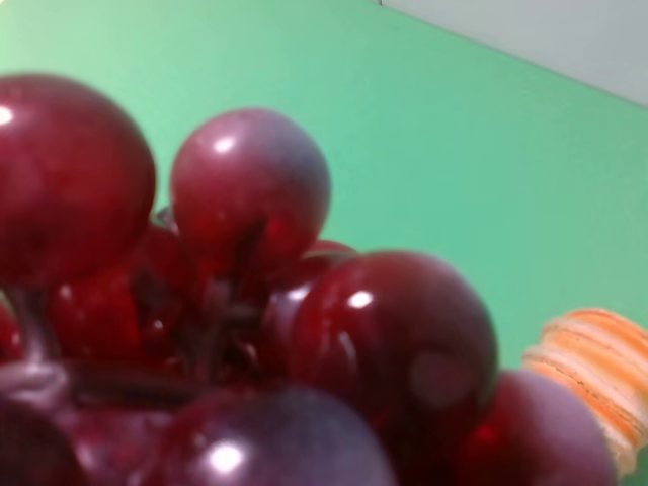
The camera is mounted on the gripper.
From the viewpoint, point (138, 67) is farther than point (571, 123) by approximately 137 mm.
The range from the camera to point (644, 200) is 364 mm.
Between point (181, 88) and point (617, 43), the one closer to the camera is point (617, 43).
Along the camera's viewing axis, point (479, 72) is 452 mm out.
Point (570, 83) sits 425 mm from the camera.
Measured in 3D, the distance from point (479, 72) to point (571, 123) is 81 mm.
